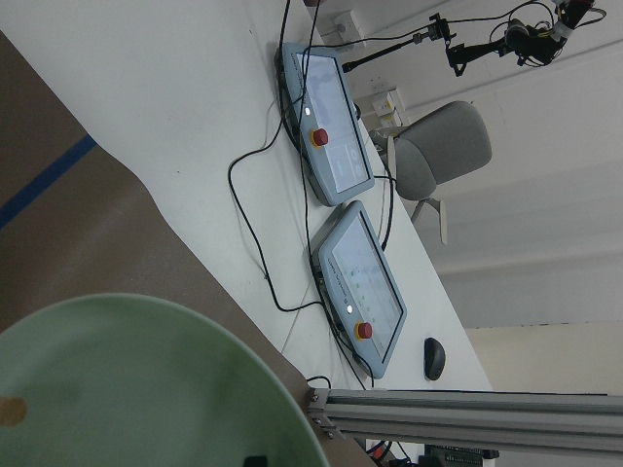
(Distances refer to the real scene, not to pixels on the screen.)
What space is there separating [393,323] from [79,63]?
2.356ft

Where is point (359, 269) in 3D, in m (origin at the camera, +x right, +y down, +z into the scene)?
(0.090, 0.064, 0.853)

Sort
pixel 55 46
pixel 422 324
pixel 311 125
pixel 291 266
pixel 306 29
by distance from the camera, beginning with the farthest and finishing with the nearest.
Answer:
pixel 422 324 → pixel 306 29 → pixel 311 125 → pixel 291 266 → pixel 55 46

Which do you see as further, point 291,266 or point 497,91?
point 497,91

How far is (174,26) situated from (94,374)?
1.759ft

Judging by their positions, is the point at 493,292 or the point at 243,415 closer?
the point at 243,415

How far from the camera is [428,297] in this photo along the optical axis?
1.221 meters

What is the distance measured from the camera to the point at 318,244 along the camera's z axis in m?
0.790

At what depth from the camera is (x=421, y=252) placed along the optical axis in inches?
48.87

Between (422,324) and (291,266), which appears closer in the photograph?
(291,266)

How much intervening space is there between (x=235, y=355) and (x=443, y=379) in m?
1.149

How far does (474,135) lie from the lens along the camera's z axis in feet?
5.379

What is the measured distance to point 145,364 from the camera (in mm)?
187

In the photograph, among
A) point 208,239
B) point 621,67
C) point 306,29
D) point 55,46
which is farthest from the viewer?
point 621,67

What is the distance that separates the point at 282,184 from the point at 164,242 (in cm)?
36.3

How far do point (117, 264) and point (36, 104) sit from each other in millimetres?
131

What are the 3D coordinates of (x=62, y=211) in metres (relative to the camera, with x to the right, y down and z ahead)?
(-0.183, -0.018, 0.332)

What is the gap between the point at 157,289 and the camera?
15.36 inches

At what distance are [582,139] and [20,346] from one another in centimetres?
240.6

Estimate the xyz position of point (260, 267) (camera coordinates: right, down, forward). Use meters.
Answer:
(-0.076, 0.045, 0.665)

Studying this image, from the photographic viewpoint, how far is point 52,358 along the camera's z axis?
18.5 cm

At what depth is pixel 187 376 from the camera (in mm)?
184

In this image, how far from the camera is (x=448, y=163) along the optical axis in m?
1.777
